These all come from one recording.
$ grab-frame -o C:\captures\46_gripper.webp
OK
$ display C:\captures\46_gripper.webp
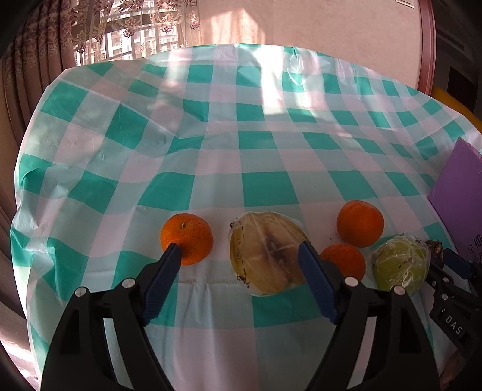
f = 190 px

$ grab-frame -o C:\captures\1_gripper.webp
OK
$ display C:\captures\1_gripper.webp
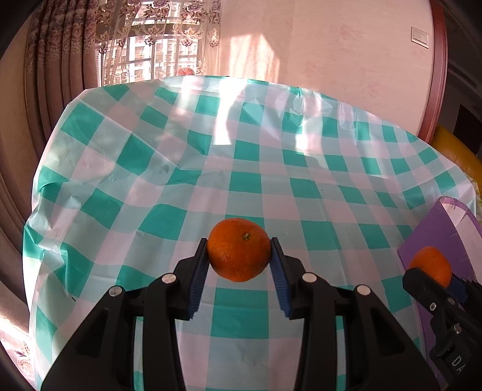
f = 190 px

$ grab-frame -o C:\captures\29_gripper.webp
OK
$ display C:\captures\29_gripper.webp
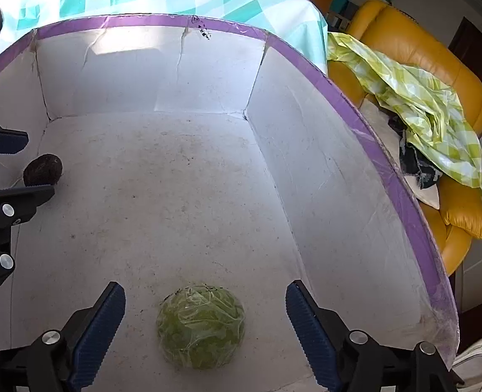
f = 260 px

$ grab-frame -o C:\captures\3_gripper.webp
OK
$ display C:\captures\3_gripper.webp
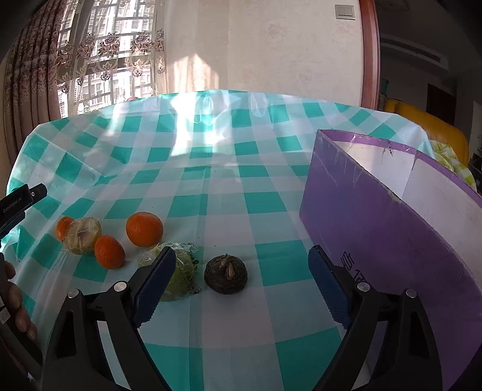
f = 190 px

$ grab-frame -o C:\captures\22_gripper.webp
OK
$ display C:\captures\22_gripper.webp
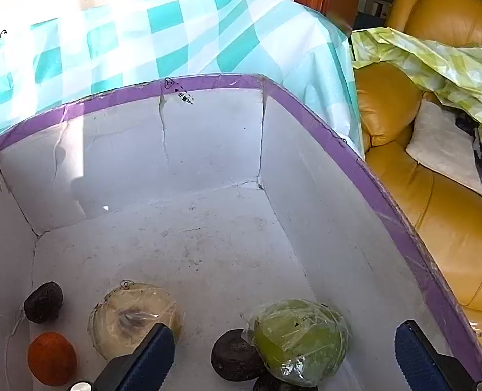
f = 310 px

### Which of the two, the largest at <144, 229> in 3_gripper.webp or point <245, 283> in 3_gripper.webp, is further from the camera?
the largest at <144, 229> in 3_gripper.webp

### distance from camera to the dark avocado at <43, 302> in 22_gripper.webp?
about 19.1 centimeters

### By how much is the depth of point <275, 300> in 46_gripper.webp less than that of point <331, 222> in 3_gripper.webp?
3.8 centimeters

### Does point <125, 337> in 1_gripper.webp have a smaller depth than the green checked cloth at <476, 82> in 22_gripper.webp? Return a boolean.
true

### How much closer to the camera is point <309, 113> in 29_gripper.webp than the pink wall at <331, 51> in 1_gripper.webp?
41.6 centimeters

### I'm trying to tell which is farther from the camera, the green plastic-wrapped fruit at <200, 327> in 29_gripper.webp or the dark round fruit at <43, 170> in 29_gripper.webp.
the dark round fruit

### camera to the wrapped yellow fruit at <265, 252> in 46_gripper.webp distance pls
about 10.0 centimeters

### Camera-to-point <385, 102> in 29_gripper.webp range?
about 89.9 centimeters

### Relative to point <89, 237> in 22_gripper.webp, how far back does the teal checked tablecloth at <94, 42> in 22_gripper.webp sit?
about 18.6 centimeters

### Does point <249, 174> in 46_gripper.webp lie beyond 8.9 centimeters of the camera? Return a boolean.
true

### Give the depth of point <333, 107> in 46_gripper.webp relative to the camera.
about 37.7 centimeters

